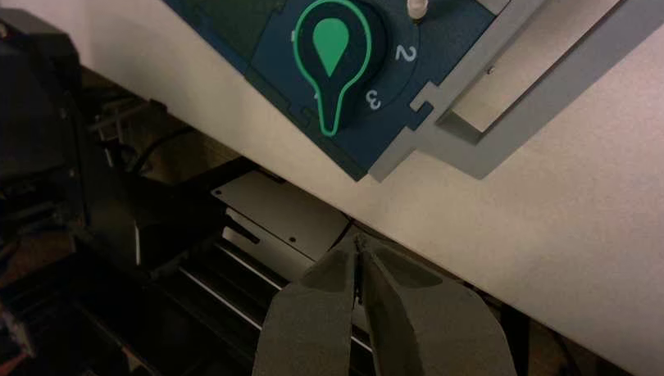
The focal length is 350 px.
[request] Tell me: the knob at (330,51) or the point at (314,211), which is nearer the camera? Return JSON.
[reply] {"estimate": "knob at (330,51)"}
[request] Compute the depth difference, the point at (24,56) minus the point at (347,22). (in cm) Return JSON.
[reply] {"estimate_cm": 13}
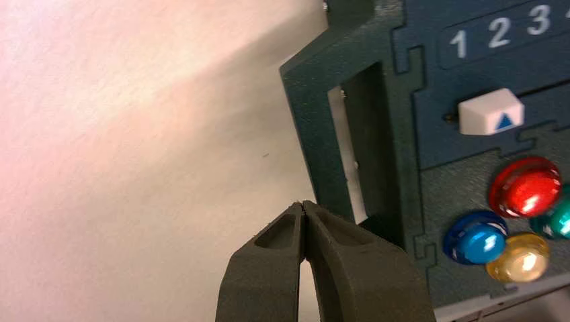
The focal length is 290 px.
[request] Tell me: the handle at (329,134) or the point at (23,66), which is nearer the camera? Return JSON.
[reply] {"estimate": "handle at (329,134)"}
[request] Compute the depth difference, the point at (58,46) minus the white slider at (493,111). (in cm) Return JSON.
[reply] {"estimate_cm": 6}
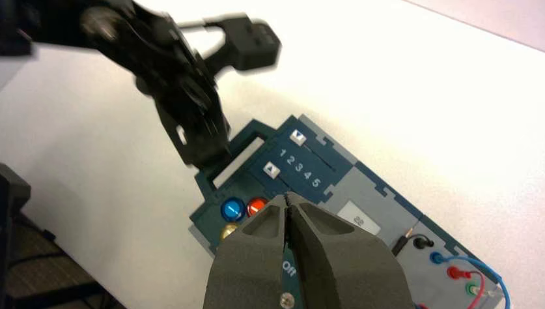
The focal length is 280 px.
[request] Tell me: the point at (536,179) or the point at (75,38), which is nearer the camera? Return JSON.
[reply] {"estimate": "point at (75,38)"}
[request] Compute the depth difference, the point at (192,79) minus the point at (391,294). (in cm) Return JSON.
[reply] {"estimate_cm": 18}
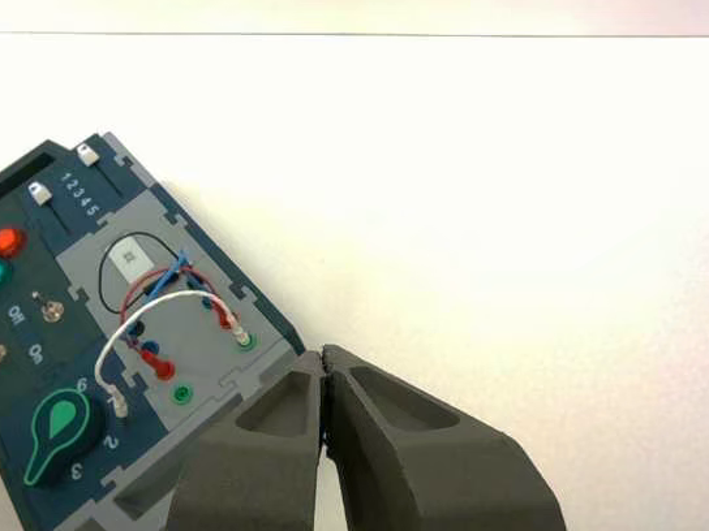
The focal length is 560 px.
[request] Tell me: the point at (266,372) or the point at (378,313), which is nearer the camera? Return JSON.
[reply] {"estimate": "point at (266,372)"}
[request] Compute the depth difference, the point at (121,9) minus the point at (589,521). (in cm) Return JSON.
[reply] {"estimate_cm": 35}
